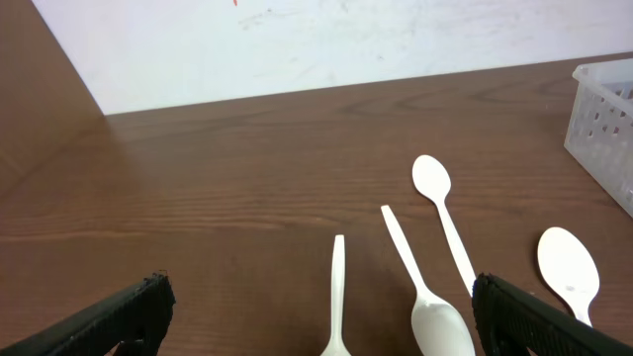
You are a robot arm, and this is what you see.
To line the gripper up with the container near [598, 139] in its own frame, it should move 26.6 cm right and 2.8 cm down.
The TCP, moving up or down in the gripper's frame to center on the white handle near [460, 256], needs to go 10.9 cm down.
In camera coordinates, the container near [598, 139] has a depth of 30.2 cm.
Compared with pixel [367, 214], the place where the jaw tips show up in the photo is lower.
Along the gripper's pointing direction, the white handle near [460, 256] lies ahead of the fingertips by 14.7 cm.
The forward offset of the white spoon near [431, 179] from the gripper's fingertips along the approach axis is 24.2 cm.
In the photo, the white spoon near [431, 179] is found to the right of the gripper.
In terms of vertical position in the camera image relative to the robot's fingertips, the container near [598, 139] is further up.
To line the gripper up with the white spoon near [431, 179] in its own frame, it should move 12.3 cm right and 8.2 cm down.
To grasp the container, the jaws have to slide right.
